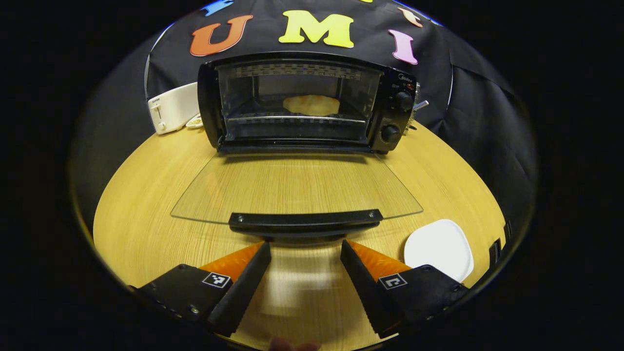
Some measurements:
How far from the spot at [293, 223] is the spot at [393, 160] (centimeters)? Leave out the unit.
Answer: 24.8
How far does the spot at [393, 160] lie from the point of view of this shot (centimeters)? Leave out the unit.
Answer: 27.3
Which is the more faraway one, the spot at [358, 194] or the spot at [331, 127]?
Answer: spot at [331, 127]
